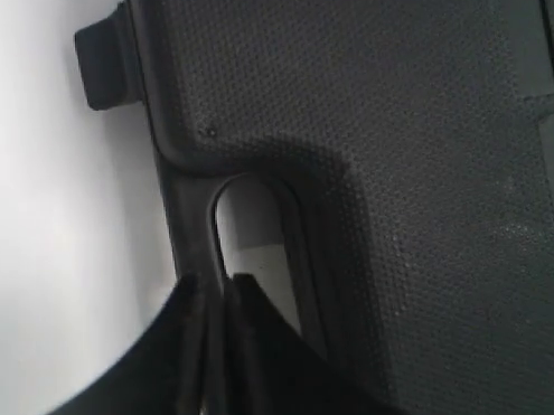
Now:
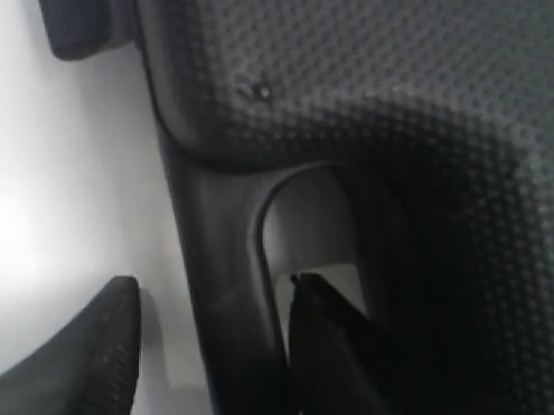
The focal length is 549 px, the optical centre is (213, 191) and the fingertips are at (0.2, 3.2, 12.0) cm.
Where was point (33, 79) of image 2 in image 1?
[71, 123]
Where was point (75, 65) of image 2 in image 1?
[102, 113]
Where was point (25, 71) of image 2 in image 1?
[67, 116]
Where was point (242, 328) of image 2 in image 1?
[201, 267]
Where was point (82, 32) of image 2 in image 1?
[107, 93]
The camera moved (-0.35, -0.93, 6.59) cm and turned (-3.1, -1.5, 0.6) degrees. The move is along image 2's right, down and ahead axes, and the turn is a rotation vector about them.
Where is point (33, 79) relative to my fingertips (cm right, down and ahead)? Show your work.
Match in image 1: (71, 123)
Lens distortion: small
Corrected for the turn = (71, 123) rotated by (3.1, 1.5, -0.6) degrees = (84, 95)
Disparity in x = 84 − 33 = 51 px
Pixels from centre = 84 − 213 = -129 px
Depth = (focal length × move right − pixels from centre × move ahead) ÷ disparity = (549 × (-0.35) − (-129) × 6.59) ÷ 51 = (-192.15 − (-850.11)) ÷ 51 = 657.96 ÷ 51 = 12.9 cm
Right of the camera = (x − centre x) × depth ÷ focal length = (33 − 213) × 12.9 ÷ 549 = -4.2 cm
Down from the camera = (y − centre y) × depth ÷ focal length = (79 − 191) × 12.9 ÷ 549 = -2.6 cm
From the fingertips = (right, down, depth) − fingertips = (-4.2, -2.6, 12.9) − (0.2, 3.2, 12.0) = (-4.4, -5.8, 0.9) cm
Between the fingers? no
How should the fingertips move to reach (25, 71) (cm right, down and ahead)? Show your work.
Match in image 1: (67, 116)
Lens distortion: small
Corrected for the turn = (67, 116) rotated by (3.1, 1.5, -0.6) degrees = (80, 88)
Disparity in x = 80 − 25 = 55 px
Pixels from centre = 80 − 213 = -133 px
Depth = (focal length × move right − pixels from centre × move ahead) ÷ disparity = (549 × (-0.35) − (-133) × 6.59) ÷ 55 = (-192.15 − (-876.47)) ÷ 55 = 684.32 ÷ 55 = 12.4 cm
Right of the camera = (x − centre x) × depth ÷ focal length = (25 − 213) × 12.4 ÷ 549 = -4.2 cm
Down from the camera = (y − centre y) × depth ÷ focal length = (71 − 191) × 12.4 ÷ 549 = -2.7 cm
From the fingertips = (right, down, depth) − fingertips = (-4.2, -2.7, 12.4) − (0.2, 3.2, 12.0) = (-4.4, -5.9, 0.4) cm
Between the fingers? no
